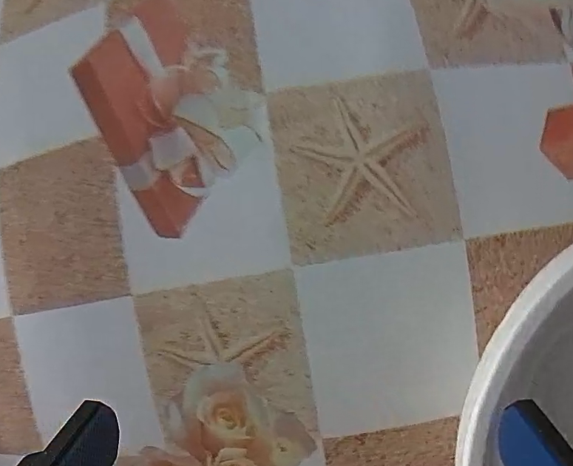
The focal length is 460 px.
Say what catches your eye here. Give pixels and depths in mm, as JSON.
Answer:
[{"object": "checked tablecloth", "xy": [362, 318], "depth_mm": 161}]

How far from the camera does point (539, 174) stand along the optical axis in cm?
15.6

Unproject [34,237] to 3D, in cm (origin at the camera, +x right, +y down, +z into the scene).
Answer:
(-10.9, 0.0, 17.5)

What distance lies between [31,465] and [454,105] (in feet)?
0.569

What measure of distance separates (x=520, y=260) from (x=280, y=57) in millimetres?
120

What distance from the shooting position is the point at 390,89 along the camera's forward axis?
16.3cm

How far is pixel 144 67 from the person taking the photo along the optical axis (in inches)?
6.82

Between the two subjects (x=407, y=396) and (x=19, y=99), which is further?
(x=19, y=99)

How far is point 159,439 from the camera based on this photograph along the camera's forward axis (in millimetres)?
167

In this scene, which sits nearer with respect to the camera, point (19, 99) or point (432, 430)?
point (432, 430)

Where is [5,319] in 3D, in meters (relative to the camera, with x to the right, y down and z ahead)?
(-0.128, 0.036, 0.176)

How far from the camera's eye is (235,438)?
0.164 m

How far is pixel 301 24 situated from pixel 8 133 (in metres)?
0.138

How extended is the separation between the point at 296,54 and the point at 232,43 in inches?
1.02

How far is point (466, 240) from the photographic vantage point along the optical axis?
0.158m

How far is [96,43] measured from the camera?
6.94 inches

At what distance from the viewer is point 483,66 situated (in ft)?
0.523
